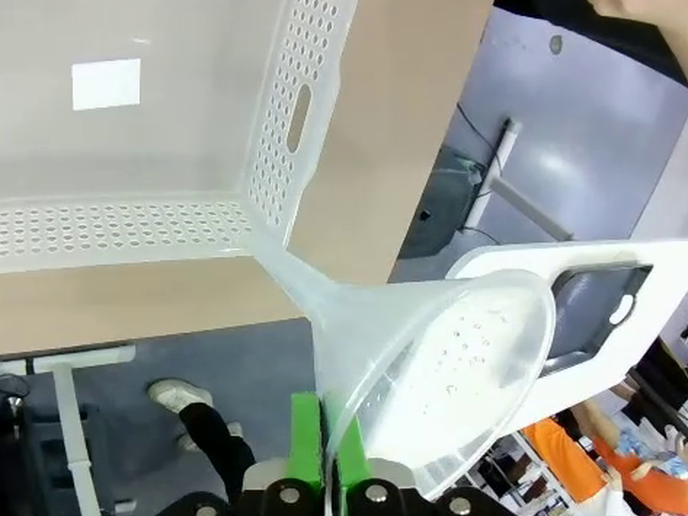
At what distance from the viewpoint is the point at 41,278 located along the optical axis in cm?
39.8

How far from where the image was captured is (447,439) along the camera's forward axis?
0.584 ft

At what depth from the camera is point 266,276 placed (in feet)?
1.746

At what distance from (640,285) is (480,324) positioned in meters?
1.235

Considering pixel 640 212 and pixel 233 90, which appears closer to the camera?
pixel 233 90

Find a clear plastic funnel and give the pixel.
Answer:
(444, 359)

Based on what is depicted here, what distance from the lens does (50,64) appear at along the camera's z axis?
310 millimetres

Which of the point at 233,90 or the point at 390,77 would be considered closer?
the point at 233,90

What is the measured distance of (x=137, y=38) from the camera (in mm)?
334

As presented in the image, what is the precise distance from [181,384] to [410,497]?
72.50 inches

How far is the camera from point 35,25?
0.289m

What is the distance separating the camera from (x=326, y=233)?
1.778 feet

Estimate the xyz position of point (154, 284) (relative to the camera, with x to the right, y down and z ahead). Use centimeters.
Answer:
(-17.4, 2.3, 46.6)

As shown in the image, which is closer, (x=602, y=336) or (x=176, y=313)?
(x=176, y=313)

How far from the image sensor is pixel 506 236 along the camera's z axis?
8.336 ft

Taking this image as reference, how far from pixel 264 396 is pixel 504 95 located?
156.4 cm

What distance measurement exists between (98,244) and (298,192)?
0.507ft

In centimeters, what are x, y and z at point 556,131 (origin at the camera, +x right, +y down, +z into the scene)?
(98.7, -59.4, 227.7)
